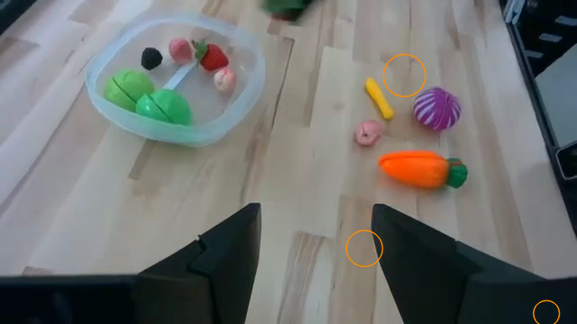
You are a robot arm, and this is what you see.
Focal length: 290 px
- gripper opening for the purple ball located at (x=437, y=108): 6 centimetres
